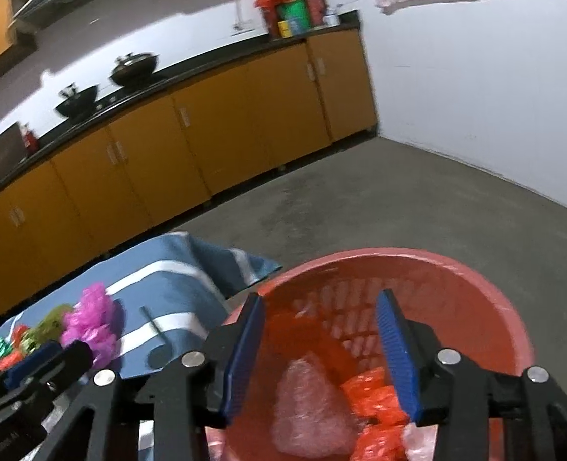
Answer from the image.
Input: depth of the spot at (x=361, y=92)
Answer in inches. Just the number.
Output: 68.0
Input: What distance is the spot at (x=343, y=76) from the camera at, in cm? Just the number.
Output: 164.6
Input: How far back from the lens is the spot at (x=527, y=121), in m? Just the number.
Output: 0.873
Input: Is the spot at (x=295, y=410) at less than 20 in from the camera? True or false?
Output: True
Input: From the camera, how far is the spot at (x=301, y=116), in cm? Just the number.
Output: 168.3
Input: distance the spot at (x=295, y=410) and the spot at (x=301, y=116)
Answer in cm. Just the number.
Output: 162.2
